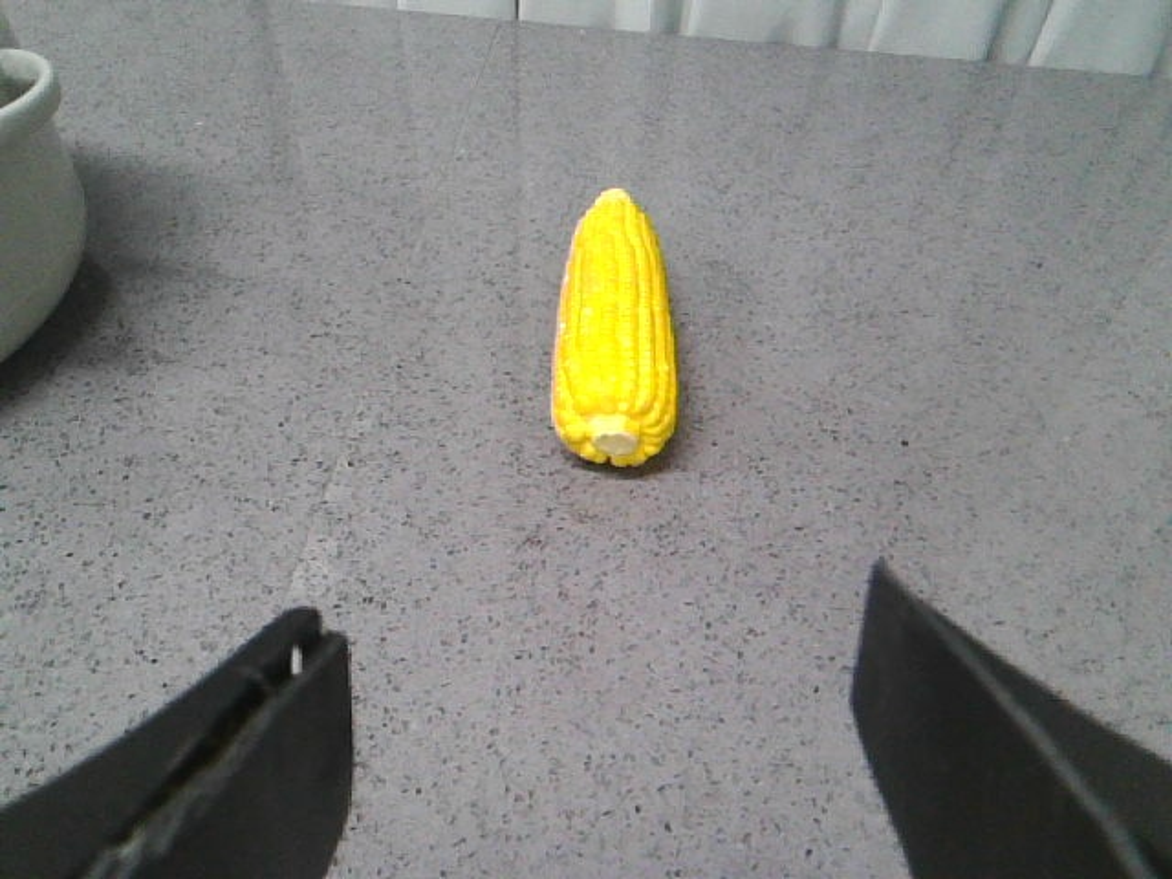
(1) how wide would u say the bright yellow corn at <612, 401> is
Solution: Best guess: 0.047 m.
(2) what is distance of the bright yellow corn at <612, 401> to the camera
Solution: 0.344 m or so.
